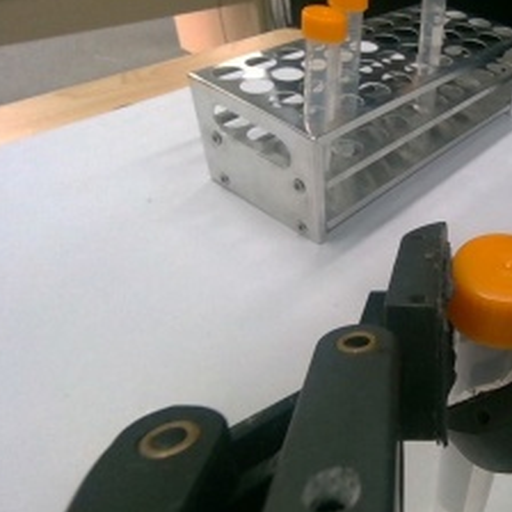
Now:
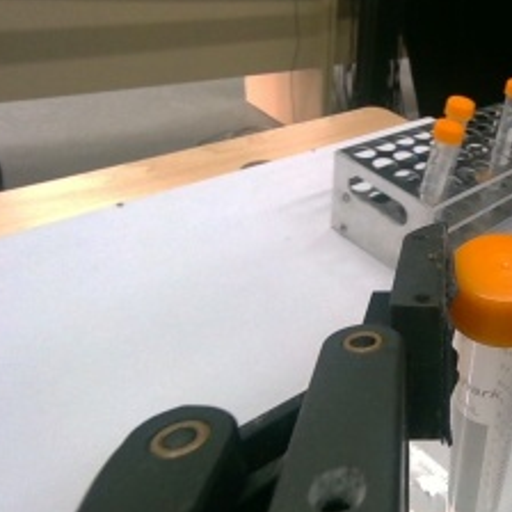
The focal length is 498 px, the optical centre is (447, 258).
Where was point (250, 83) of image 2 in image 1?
[180, 26]
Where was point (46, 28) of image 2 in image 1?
out of view
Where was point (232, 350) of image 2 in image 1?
[45, 369]
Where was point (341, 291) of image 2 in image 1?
[217, 265]
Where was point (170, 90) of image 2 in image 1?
[92, 42]
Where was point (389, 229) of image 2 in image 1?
[275, 175]
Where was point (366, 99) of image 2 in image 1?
hidden
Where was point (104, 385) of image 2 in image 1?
out of view
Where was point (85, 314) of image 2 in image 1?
out of view
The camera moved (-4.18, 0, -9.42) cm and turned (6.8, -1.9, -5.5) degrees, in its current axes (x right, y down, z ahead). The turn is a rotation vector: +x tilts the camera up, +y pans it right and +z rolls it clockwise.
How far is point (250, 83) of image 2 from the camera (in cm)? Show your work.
In image 1: (180, 26)
Lens distortion: small
Corrected for the turn = (180, 26) rotated by (-6.8, 1.9, 5.5) degrees = (232, 76)
Parallax in x = 232 − 250 = -18 px
Pixels from centre = 232 − 447 = -215 px
Depth = (focal length × move right − pixels from centre × move ahead) / parallax = (498 × (-4.18) − (-215) × (-9.42)) / (-18) = (-2081.64 − 2025.3) / (-18) = -4106.94 / (-18) = 228.2 cm
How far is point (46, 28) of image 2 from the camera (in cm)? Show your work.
In image 1: out of view, so can't triangulate
Estimated depth ≈ 120.9 cm
